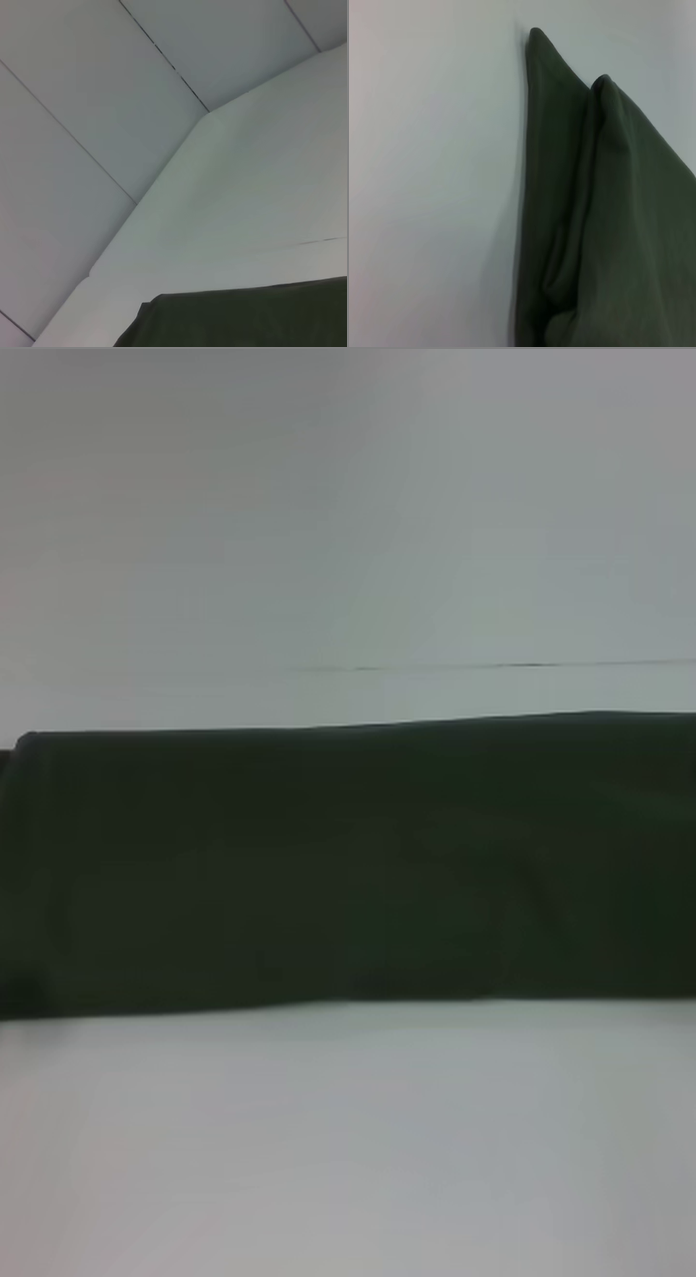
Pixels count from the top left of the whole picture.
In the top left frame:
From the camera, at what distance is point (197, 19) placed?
3.509ft

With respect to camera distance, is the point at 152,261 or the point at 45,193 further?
the point at 45,193

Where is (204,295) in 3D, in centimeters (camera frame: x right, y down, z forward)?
(4.0, 15.5, 55.8)

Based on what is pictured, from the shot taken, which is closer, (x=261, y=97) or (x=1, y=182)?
(x=1, y=182)

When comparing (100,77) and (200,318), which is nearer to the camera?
(200,318)

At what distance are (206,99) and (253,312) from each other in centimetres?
85.9

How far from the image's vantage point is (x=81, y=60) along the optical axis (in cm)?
106.3

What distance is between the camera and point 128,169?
3.593 feet

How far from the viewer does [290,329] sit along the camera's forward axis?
0.415 metres

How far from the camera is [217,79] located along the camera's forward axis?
3.858ft

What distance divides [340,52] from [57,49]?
623 mm

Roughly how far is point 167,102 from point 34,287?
1.945 ft

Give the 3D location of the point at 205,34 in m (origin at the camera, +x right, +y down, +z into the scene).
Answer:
(0.079, -0.342, 1.090)

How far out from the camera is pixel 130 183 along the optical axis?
42.99 inches

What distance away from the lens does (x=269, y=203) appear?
0.626m

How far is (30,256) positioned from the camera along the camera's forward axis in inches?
35.60

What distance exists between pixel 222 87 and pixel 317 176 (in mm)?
646
